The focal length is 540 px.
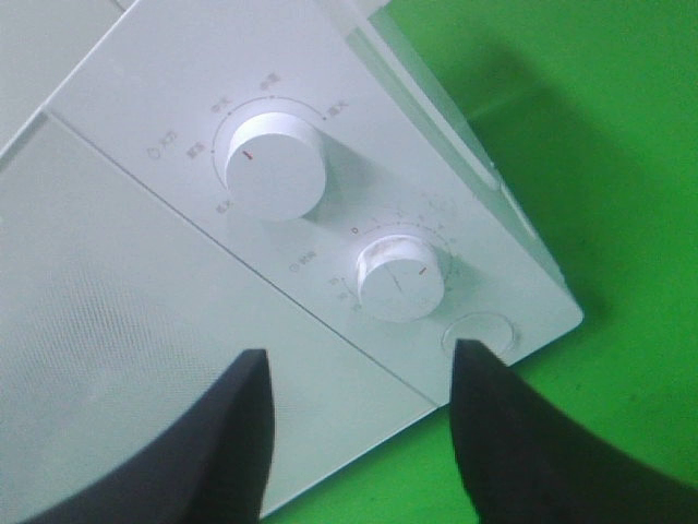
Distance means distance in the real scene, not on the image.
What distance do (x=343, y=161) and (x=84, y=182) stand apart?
101 mm

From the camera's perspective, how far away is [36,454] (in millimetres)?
304

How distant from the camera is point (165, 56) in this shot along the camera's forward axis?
0.615 ft

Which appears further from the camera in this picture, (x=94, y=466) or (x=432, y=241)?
(x=94, y=466)

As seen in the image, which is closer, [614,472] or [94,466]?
[614,472]

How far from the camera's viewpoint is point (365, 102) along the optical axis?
0.20 m

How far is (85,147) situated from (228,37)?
0.07 metres

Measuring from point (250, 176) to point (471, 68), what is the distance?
45.4 cm

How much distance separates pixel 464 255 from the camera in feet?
0.78

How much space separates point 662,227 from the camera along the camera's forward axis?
11.62 inches

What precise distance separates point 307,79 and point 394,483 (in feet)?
0.75

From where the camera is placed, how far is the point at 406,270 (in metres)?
0.22

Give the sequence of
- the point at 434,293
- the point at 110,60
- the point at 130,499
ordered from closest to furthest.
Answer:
1. the point at 130,499
2. the point at 110,60
3. the point at 434,293

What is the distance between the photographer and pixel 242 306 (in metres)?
0.25

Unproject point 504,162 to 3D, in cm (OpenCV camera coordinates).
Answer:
(12.3, -6.4, 43.3)

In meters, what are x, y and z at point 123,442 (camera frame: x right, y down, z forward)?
(-0.123, 0.109, 0.301)

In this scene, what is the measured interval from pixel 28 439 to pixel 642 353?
31.6 cm

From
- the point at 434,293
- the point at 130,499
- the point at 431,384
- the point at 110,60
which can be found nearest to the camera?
the point at 130,499

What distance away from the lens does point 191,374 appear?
10.82 inches

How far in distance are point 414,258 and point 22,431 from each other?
0.23 metres

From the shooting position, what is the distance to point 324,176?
195 mm

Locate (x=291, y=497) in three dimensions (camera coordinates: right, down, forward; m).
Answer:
(-0.035, 0.156, 0.337)

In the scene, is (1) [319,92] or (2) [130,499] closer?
(2) [130,499]
